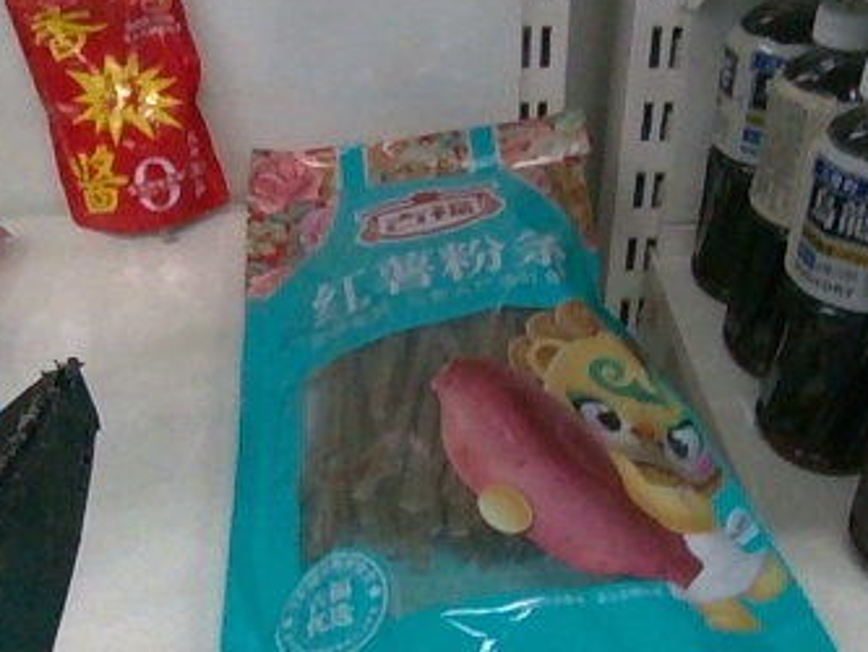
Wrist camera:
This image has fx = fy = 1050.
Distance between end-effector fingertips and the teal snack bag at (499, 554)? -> Looks like 28.1 centimetres.
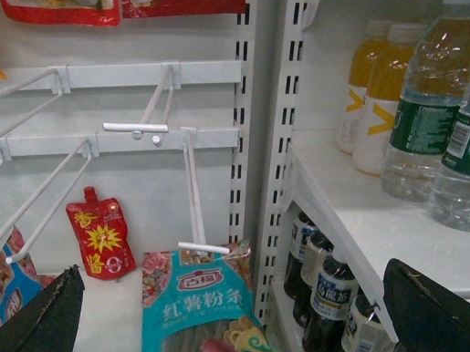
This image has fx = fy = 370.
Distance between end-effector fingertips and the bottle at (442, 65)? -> Looks like 38.2 centimetres.
